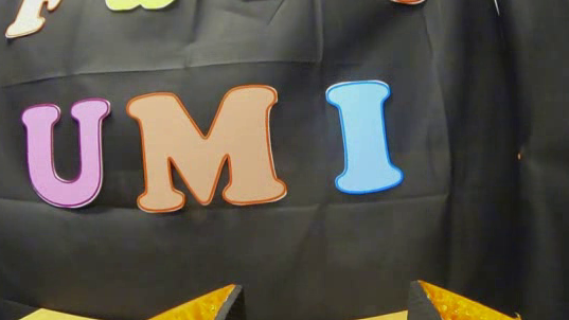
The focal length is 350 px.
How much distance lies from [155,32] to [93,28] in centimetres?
22.1

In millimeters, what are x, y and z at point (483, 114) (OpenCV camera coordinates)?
(644, -170, 997)

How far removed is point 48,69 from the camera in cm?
86.2

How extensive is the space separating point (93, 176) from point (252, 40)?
608mm

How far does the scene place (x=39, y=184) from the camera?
0.794m

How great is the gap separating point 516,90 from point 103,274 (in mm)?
1447

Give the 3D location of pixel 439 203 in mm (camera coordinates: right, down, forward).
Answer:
(449, 145, 942)

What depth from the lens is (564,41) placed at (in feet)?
2.508

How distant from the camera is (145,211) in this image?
829 mm

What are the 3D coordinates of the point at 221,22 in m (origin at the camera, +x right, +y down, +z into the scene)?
(-0.190, -0.456, 0.947)

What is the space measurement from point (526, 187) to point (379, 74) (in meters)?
0.653

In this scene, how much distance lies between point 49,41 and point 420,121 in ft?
3.960

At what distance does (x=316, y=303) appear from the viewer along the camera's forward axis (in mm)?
856

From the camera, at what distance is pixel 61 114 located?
2.757 feet

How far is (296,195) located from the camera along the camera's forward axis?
2.909ft

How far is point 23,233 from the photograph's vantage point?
75.7cm

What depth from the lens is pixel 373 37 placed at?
1005mm

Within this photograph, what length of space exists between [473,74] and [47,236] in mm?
1415
